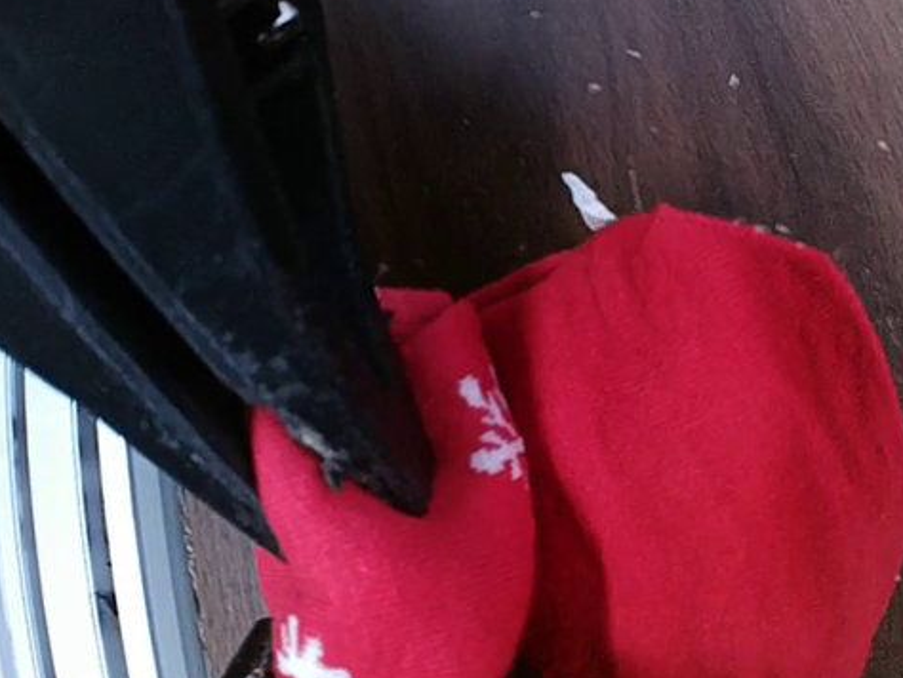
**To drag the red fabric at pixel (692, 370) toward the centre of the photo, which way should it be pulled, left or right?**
left

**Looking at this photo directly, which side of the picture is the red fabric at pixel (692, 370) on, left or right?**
right

